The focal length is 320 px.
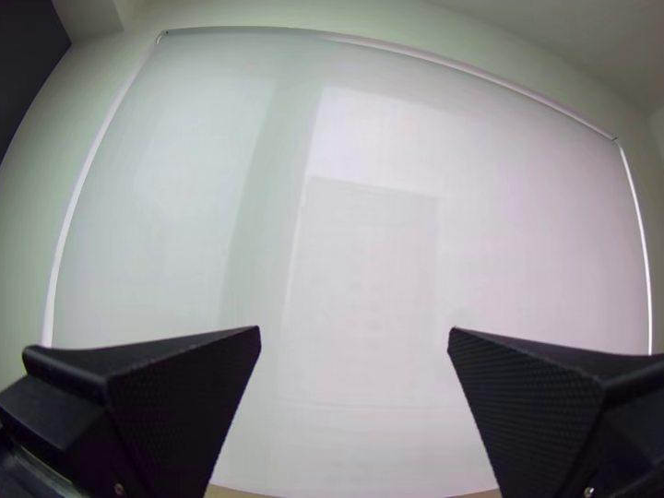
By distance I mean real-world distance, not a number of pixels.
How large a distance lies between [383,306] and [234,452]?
0.433m

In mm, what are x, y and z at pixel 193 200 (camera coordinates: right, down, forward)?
(-316, -110, 671)

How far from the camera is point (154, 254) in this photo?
0.626 meters

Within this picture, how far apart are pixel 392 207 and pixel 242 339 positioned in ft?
2.132

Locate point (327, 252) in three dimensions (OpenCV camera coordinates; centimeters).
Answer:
(-0.9, 0.7, 66.4)

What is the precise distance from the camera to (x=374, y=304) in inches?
25.19

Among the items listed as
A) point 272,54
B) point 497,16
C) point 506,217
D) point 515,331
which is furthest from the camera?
point 497,16

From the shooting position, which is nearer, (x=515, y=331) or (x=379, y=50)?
(x=515, y=331)

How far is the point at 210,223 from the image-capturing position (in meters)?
0.659

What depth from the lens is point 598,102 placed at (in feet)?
3.232

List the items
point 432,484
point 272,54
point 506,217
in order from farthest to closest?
point 272,54 → point 506,217 → point 432,484

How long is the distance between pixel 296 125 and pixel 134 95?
54.8 cm

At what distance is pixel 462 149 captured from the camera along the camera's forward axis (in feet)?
2.573

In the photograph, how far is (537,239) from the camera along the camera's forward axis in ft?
2.389

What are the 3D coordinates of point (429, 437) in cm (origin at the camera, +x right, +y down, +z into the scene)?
(19.7, 39.6, 56.0)

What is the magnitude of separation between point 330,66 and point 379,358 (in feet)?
2.610

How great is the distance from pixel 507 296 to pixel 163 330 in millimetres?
773

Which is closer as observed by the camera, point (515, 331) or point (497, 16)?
point (515, 331)

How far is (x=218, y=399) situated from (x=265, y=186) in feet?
2.150

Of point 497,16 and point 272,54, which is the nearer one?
point 272,54

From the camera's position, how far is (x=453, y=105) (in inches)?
32.79

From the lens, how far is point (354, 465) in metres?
0.532

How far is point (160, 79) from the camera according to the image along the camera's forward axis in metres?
0.778
